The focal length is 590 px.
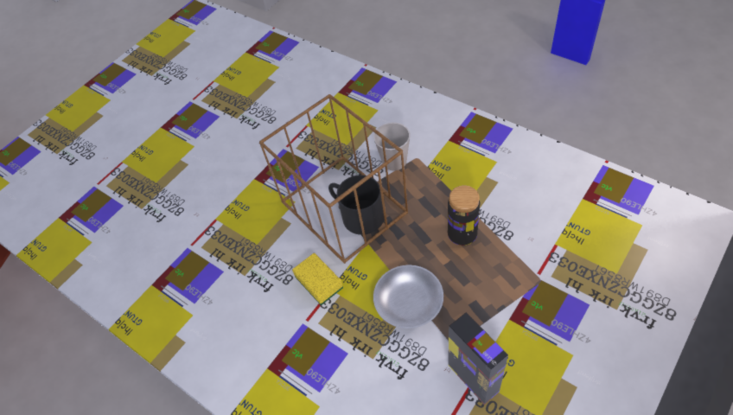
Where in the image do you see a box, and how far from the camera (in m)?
[475, 358], 0.893 m

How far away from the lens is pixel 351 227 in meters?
1.219

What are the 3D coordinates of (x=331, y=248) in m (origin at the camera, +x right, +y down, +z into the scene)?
(-0.072, 0.085, 1.208)

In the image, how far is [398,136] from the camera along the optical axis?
1310 mm

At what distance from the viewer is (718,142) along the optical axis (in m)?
2.106

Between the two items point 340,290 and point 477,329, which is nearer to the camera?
point 477,329

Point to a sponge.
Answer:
(317, 278)

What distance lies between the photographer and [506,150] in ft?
4.336

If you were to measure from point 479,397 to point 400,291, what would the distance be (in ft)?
0.807

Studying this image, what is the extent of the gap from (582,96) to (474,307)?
1.495 meters

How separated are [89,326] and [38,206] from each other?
712 millimetres

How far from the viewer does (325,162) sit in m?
1.358

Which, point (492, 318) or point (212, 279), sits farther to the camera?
point (212, 279)

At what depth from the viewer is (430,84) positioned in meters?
2.433

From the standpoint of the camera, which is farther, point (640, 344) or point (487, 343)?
point (640, 344)

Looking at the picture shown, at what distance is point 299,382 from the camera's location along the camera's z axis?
106.1 cm

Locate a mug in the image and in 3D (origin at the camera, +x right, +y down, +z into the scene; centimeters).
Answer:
(366, 199), at (-0.1, -1.8, 127.3)

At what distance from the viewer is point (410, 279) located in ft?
3.764

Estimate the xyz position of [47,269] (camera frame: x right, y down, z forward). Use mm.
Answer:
(-687, 133, 1265)

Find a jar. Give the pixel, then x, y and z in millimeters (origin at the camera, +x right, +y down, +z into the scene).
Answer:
(463, 215), at (182, 15, 1097)

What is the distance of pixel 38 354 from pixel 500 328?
61.70 inches
